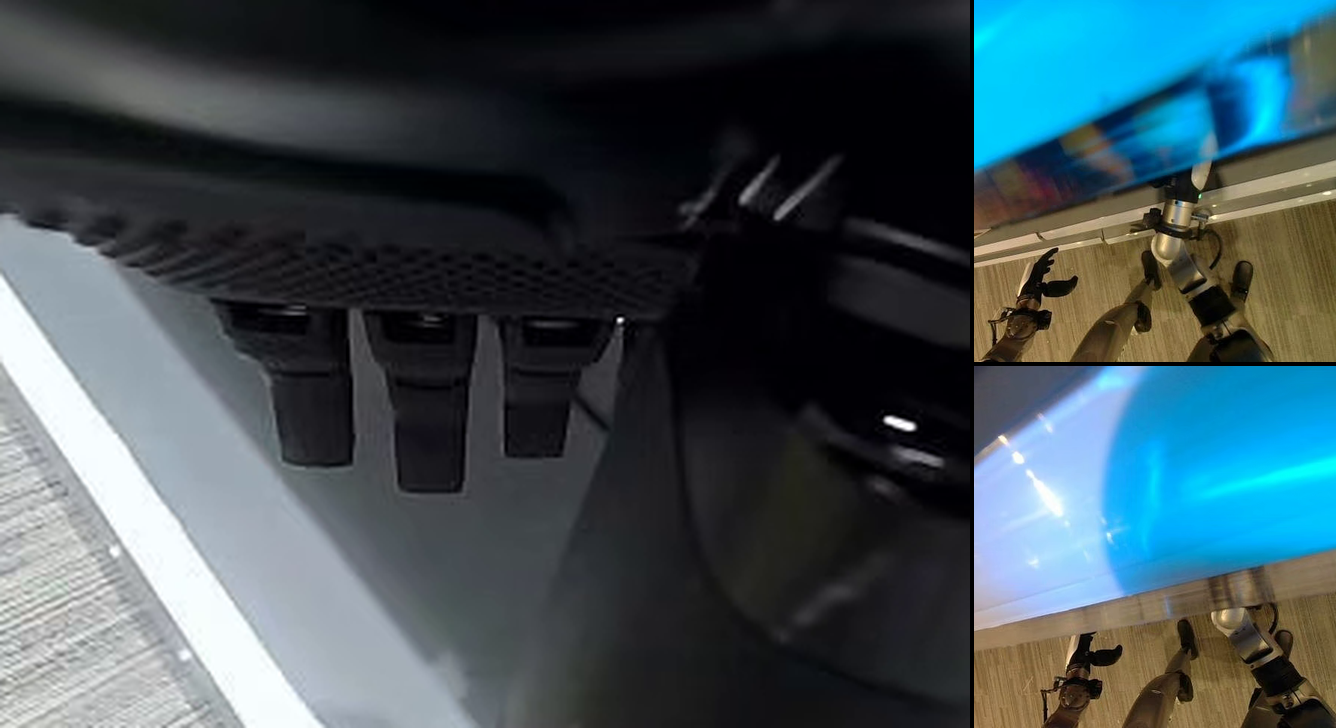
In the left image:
Distance from camera to the surface at (366,209): does it exceed 3 cm? True or false? true
What distance is there between the surface at (366,209) and the surface at (253,238) (centimetres)? Close to 1.4 cm.
The surface at (612,515) and the surface at (309,599): distance (centimetres)? I'd say 49.6 cm.
What's the distance from my viewpoint to the surface at (253,238) (centimetres)? The depth is 7.3 cm.
Between the surface at (309,599) and the surface at (684,696), which is nearer the lens? The surface at (684,696) is closest.
Give me the range from the camera to the surface at (635,497). (in centimetres) I'd estimate 6.2 cm.
What's the depth to the surface at (390,218) (centimetres)? Maybe 6.4 cm.
At what distance from the camera does the surface at (612,515) appear (centimetres)? I'd say 6.5 cm.
